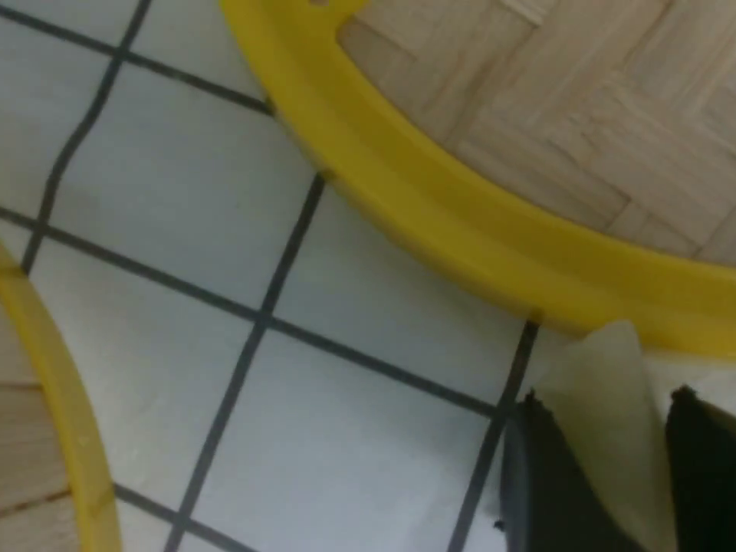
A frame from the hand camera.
**distance from camera to the surface at (481, 129)? Round it.**
13 cm

**camera to the surface at (141, 428) distance pls
Round it.**
13 cm

**Estimate depth: the surface at (707, 46). Round it.**
13 cm

**How far is the surface at (680, 251) away from the surface at (481, 129)? Round it.**
4 cm

**Camera-to-surface at (169, 338) range? Round it.**
13 cm

**Give me the depth of the surface at (680, 251). Round it.**
12 cm

**I want to know how far the surface at (506, 297) is from the camera. Round it.**
13 cm

**Estimate depth: the surface at (428, 402). Round it.**
13 cm

